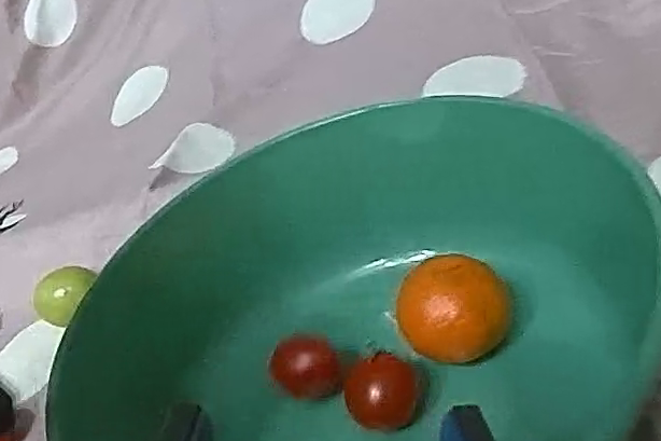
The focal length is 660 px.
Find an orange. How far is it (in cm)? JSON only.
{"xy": [455, 307], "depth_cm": 23.5}
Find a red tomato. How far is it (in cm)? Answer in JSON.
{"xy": [383, 390], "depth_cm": 23.0}
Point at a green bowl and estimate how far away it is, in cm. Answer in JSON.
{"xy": [306, 235], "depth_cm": 30.1}
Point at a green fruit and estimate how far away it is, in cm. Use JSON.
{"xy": [60, 288], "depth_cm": 36.0}
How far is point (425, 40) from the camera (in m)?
0.475
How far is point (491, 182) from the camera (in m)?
0.262
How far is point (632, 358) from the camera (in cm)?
20.6
